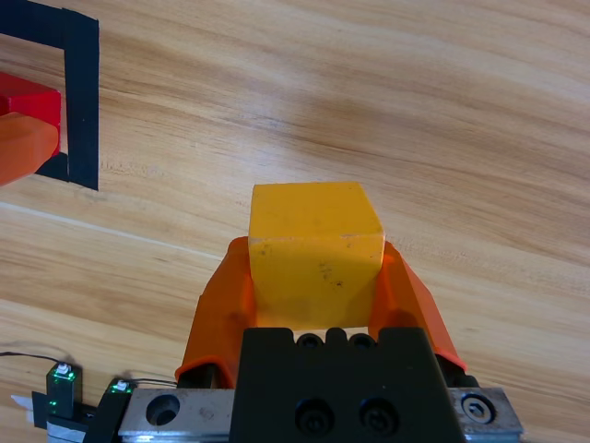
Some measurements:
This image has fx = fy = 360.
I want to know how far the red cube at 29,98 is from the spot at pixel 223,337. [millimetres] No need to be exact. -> about 181mm
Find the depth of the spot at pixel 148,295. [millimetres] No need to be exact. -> about 278mm
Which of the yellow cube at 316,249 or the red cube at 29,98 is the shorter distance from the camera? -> the yellow cube
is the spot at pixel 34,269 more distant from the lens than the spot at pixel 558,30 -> yes
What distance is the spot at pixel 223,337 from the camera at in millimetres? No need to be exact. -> about 97mm
